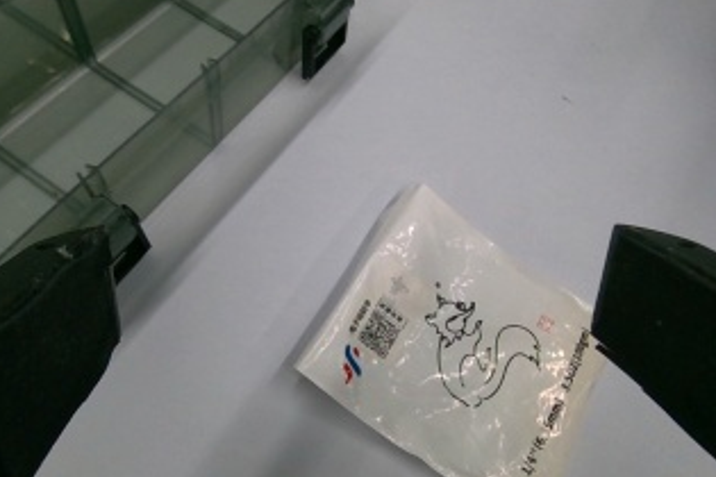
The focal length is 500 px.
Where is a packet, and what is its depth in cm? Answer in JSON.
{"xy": [451, 353], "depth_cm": 15.8}
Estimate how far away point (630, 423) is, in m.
0.16
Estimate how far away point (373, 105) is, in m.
0.20
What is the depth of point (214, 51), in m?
0.20
